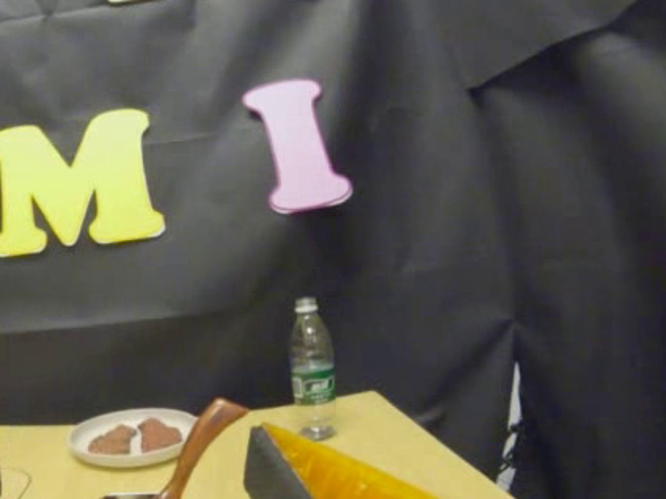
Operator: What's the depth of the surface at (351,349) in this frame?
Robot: roughly 101.6 centimeters
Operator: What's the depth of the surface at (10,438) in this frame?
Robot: roughly 64.5 centimeters
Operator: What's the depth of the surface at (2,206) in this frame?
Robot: roughly 81.5 centimeters
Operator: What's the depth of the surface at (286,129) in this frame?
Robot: roughly 96.8 centimeters
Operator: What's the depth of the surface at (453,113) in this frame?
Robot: roughly 106.3 centimeters
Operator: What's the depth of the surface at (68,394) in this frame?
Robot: roughly 83.1 centimeters
